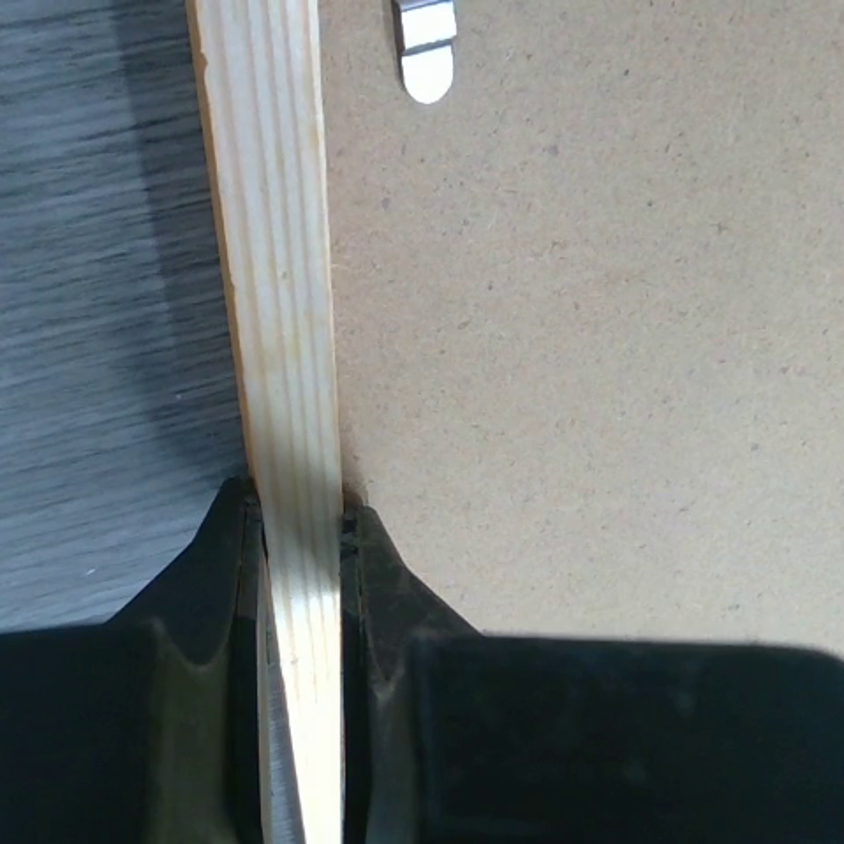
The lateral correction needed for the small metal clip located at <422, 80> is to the right.
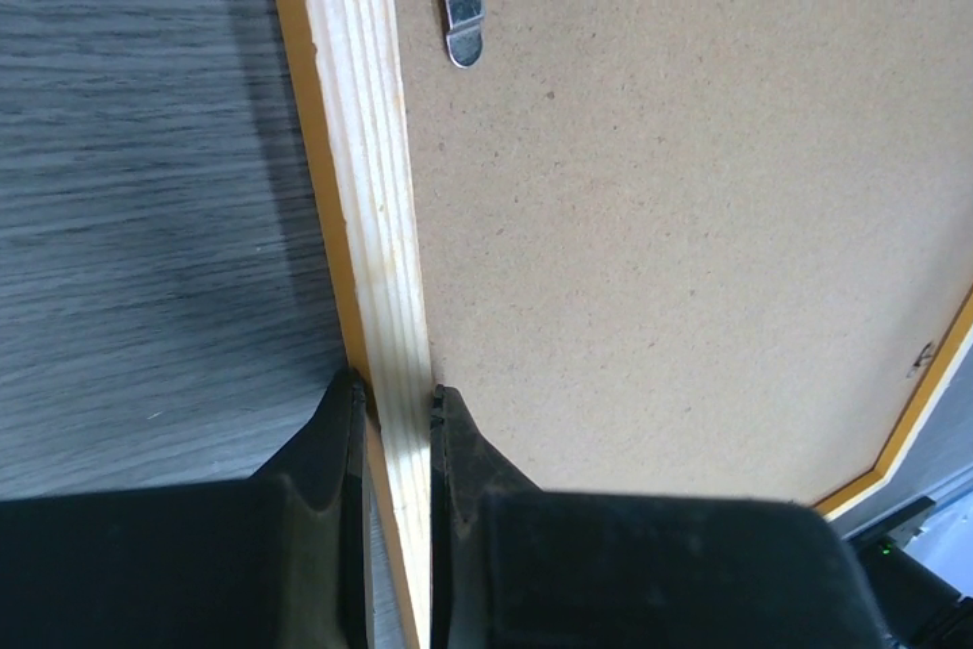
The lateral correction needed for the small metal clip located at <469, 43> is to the right.
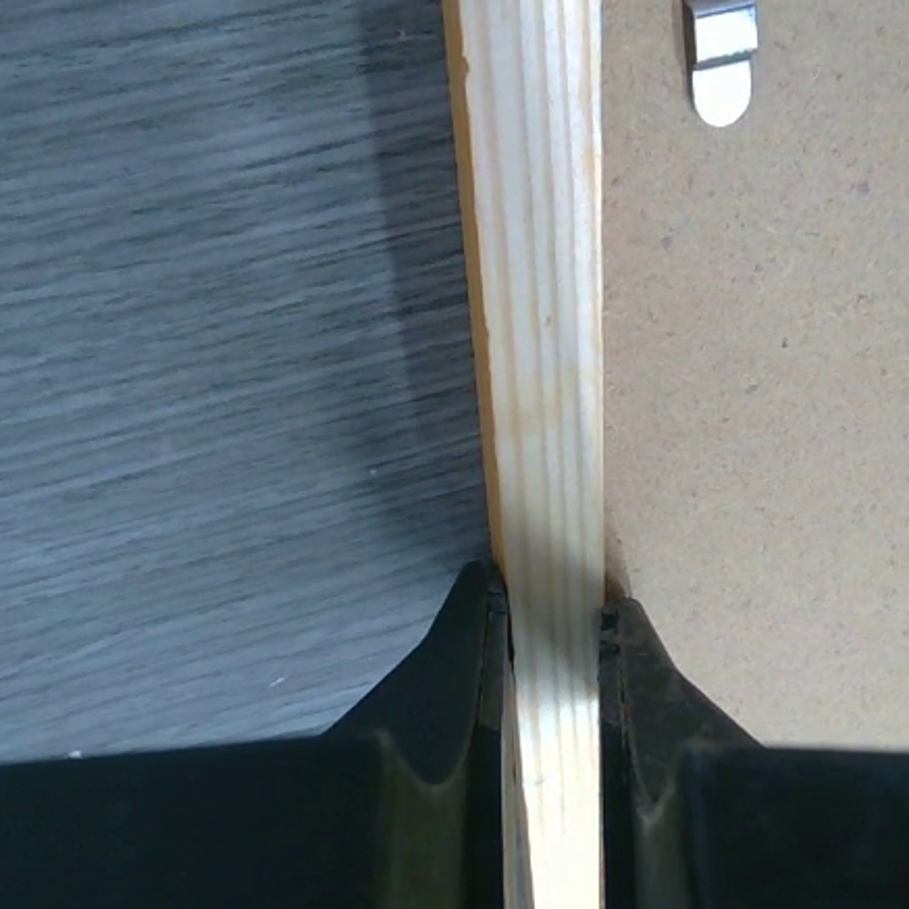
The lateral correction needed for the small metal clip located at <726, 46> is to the right.
